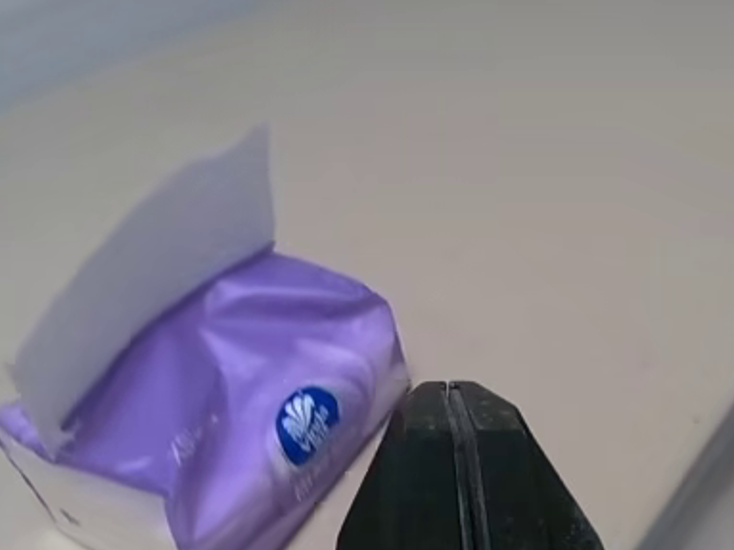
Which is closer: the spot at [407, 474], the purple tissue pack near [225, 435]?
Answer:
the spot at [407, 474]
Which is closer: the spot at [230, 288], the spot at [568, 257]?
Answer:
the spot at [230, 288]
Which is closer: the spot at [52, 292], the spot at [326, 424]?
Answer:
the spot at [326, 424]
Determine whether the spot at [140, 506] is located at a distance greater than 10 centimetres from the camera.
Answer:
yes
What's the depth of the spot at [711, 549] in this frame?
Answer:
~20.8 centimetres
